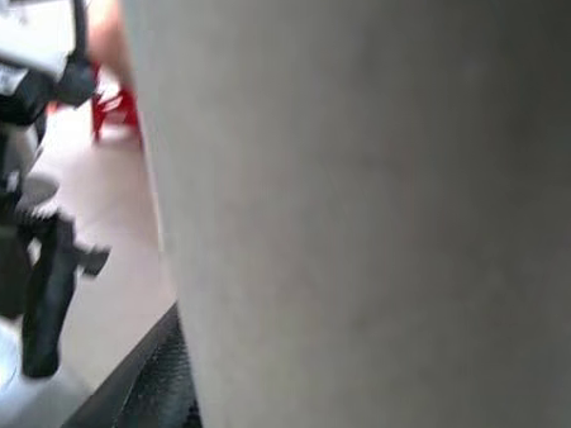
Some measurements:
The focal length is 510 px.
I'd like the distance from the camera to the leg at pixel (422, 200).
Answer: 46 mm
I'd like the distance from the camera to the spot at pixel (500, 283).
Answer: 48 mm
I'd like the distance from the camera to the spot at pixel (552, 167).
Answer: 44 mm
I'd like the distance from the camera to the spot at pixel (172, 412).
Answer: 69 mm
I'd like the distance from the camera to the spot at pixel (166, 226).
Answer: 65 mm
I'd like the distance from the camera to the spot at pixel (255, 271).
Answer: 55 mm
